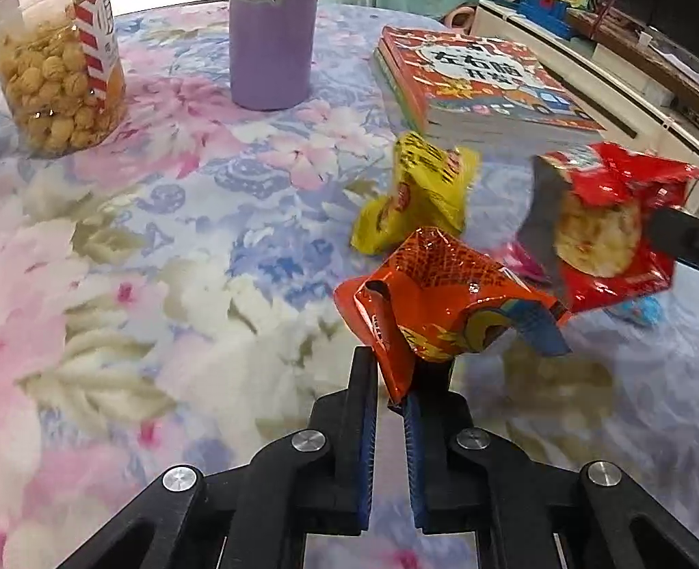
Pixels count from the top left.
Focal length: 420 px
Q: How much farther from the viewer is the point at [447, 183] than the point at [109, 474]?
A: About 0.070 m further away.
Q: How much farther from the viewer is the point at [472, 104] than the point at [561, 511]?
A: About 0.217 m further away.
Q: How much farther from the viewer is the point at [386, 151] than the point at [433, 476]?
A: About 0.206 m further away.
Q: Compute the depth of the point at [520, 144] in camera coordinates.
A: I'd say 0.294 m.
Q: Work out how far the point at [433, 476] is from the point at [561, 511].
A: Estimated: 0.027 m.
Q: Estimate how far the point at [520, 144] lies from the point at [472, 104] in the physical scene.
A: Around 0.049 m.
